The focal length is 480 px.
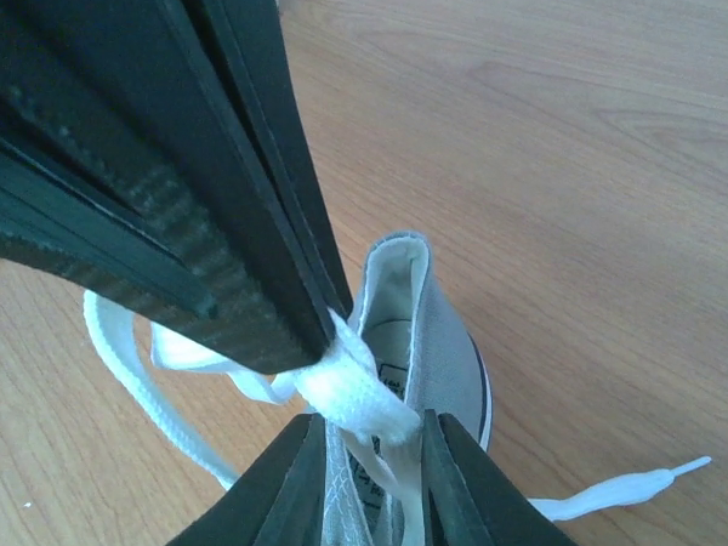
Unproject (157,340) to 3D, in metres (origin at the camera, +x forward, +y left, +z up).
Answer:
(0.090, 0.039, -0.013)

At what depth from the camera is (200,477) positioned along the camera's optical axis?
0.631ft

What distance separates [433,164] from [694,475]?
0.192 m

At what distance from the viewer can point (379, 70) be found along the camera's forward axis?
346 millimetres

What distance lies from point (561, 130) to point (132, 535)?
0.964 feet

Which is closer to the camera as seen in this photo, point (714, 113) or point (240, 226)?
point (240, 226)

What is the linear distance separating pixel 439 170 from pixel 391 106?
0.073 metres

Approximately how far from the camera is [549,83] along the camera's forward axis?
1.005 ft

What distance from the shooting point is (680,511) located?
16.0 centimetres

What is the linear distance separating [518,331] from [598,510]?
7.3 centimetres

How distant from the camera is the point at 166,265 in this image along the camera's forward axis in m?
0.066

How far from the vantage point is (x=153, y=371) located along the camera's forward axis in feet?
0.740

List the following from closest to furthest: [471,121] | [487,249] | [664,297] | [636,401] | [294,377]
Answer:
[294,377]
[636,401]
[664,297]
[487,249]
[471,121]

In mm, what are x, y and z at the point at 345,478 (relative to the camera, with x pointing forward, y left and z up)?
(121, 5, -52)

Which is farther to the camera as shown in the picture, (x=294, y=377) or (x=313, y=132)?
(x=313, y=132)

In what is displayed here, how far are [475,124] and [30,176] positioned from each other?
0.883ft

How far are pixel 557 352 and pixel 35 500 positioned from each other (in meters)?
0.227

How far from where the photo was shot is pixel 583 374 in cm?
19.2

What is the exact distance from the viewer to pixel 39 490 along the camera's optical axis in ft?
0.656

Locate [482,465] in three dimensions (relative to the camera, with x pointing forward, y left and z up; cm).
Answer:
(6.8, -1.7, -2.8)

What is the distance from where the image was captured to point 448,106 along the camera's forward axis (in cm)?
30.9

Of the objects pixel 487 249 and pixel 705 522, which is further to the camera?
pixel 487 249

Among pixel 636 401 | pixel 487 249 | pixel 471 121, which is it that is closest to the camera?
pixel 636 401
